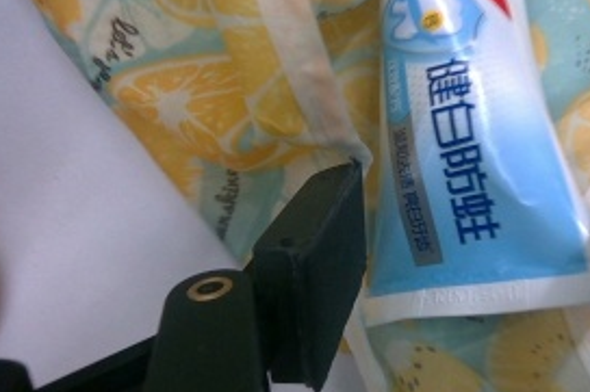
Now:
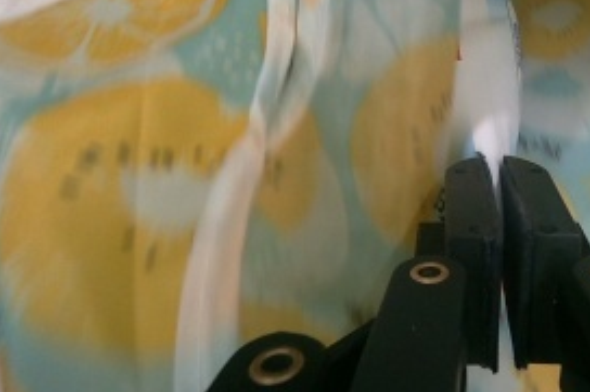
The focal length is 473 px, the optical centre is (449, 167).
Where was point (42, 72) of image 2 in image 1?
out of view
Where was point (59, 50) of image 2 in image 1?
out of view
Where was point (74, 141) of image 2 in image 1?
out of view
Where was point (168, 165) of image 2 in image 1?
out of view
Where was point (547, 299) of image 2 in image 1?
on the gripper
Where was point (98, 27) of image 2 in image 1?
out of view
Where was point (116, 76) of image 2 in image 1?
out of view
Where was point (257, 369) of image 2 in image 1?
on the gripper
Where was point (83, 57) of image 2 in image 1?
out of view
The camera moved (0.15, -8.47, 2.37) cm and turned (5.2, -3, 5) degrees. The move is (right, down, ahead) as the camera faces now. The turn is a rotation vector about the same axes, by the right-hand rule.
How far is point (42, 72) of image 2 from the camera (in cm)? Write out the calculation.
In image 1: out of view, so can't triangulate
Estimated depth ≈ 18.7 cm
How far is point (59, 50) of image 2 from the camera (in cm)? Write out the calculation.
In image 1: out of view, so can't triangulate
Estimated depth ≈ 19.4 cm
